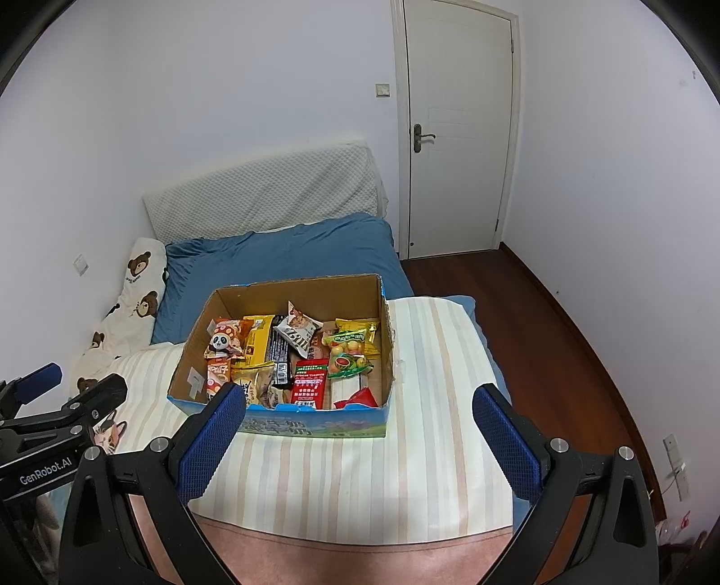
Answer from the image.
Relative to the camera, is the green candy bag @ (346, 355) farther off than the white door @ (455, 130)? no
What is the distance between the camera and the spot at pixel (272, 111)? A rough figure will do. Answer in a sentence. From the lens, the spot at pixel (272, 111) is about 127 cm away.
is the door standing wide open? no, the door is shut.
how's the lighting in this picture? fairly even indoor light
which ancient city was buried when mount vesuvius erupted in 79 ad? pompeii was buried by that eruption.
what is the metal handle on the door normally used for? it's used to open and close the door.
